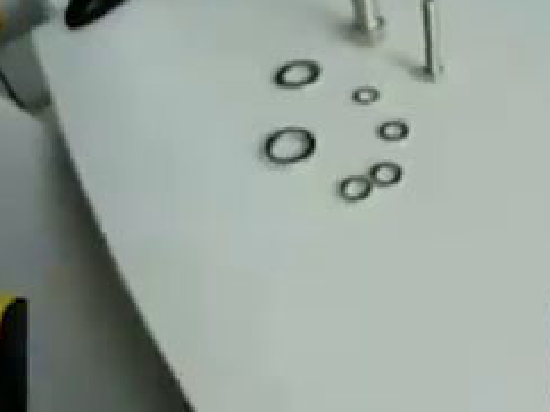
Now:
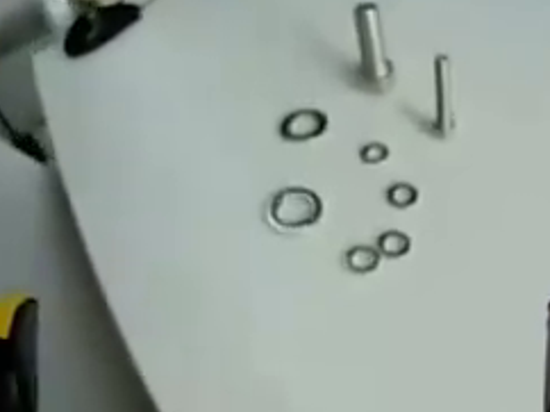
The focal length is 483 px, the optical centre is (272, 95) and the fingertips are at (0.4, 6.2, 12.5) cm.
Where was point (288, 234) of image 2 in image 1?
[283, 169]
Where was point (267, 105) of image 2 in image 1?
[262, 59]
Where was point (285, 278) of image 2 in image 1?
[279, 212]
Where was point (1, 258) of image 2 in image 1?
[0, 219]
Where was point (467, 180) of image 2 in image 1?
[457, 122]
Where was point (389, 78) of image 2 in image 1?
[380, 30]
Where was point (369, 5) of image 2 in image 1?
out of view
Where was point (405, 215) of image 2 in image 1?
[397, 148]
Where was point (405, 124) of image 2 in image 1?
[396, 70]
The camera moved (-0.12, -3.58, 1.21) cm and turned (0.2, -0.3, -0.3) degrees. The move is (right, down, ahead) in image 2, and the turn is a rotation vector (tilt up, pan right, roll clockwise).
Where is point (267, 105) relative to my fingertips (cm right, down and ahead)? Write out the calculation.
Match in image 1: (262, 59)
Lens distortion: small
With the camera's turn undone = (262, 59) rotated by (-0.2, 0.3, 0.3) degrees = (265, 61)
Parallax in y = 61 - 105 = -44 px
Pixels from centre = 61 - 95 = -34 px
Depth = (focal length * move down - pixels from centre * move ahead) / parallax = (483 * (-3.58) - (-34) * 1.21) / (-44) = (-1729.14 - (-41.14)) / (-44) = -1688 / (-44) = 38.4 cm
Right of the camera = (x - centre x) * depth / focal length = (267 - 272) * 38.4 / 483 = -0.4 cm
Down from the camera = (y - centre y) * depth / focal length = (105 - 95) * 38.4 / 483 = 0.8 cm
Offset = (right, down, depth) - fingertips = (-0.4, 0.8, 38.4) - (0.4, 6.2, 12.5) = (-0.8, -5.4, 25.9) cm
Between the fingers? no
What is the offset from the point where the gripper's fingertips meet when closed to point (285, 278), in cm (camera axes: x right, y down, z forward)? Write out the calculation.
Match in image 1: (279, 212)
Lens distortion: too large to triangulate
Estimated depth ~ 25.2 cm
Right of the camera ~ 0.7 cm
Down from the camera ~ 10.1 cm
Offset = (right, down, depth) - fingertips = (0.7, 10.1, 25.2) - (0.4, 6.2, 12.5) = (0.3, 3.9, 12.7) cm
Between the fingers? no
